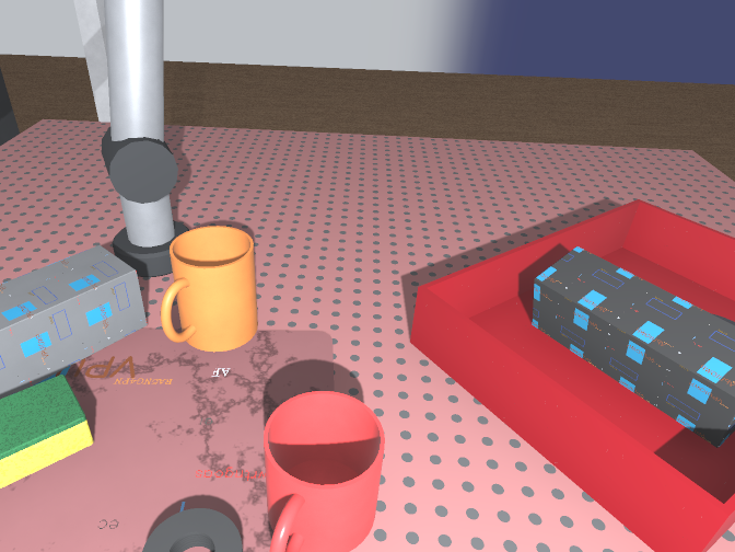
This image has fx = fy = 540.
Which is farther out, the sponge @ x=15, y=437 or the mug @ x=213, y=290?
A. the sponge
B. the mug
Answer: B. the mug
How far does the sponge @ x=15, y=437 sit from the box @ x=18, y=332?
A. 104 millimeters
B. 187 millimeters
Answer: A. 104 millimeters
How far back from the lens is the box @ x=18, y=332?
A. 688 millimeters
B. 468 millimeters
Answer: B. 468 millimeters
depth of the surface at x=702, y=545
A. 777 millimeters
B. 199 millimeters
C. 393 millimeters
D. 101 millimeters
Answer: C. 393 millimeters
